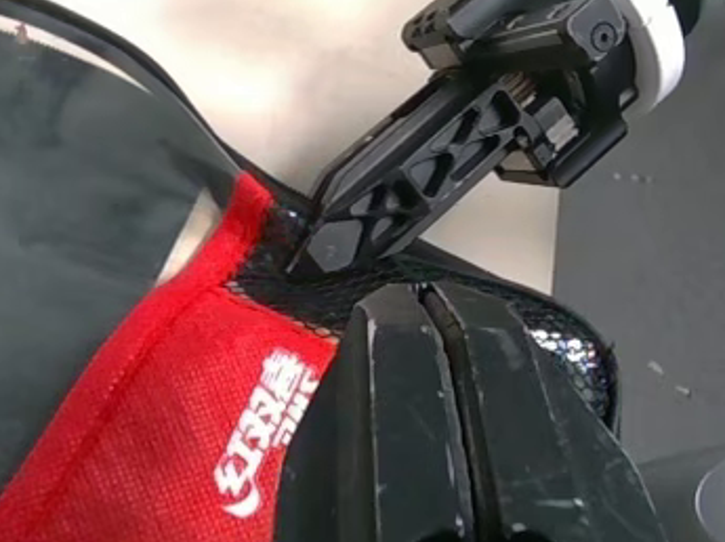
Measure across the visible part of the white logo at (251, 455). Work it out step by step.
Real size ~ 4.2 cm
Opposite edges: (226, 509), (298, 357)
Apparent size = sqrt((298 - 226)**2 + (509 - 357)**2) = 168 px
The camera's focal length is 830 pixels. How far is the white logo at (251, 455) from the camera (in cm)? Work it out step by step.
Depth = focal length * real size / apparent size = 830 * 4.2 / 168 = 20.8 cm
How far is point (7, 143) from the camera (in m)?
0.229
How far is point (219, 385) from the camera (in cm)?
20.0
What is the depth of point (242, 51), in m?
0.335
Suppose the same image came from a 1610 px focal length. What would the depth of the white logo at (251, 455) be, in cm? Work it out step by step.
Depth = focal length * real size / apparent size = 1610 * 4.2 / 168 = 40.2 cm
